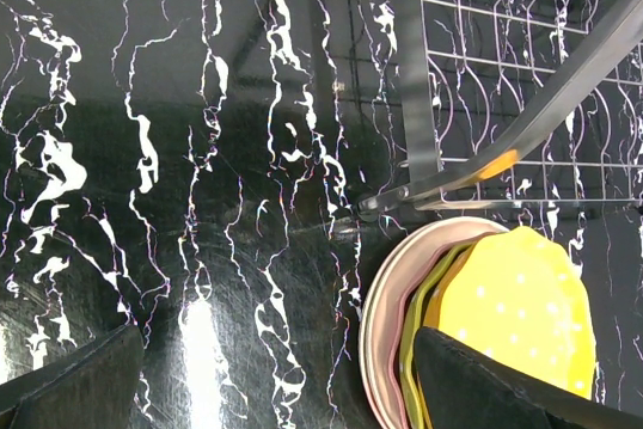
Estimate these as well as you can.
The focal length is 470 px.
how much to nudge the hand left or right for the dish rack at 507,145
Right by 113 millimeters
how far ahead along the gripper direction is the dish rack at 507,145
122 millimeters
